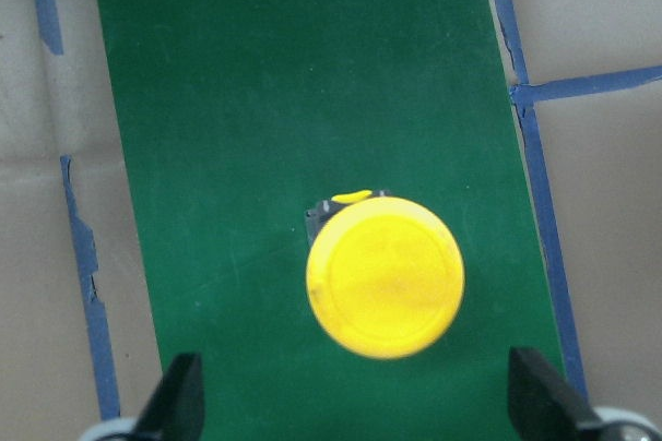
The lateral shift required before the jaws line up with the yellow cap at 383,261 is 1.2 centimetres to the right.
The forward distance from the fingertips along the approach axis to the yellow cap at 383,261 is 1.5 centimetres.
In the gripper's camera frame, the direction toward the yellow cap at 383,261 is up.
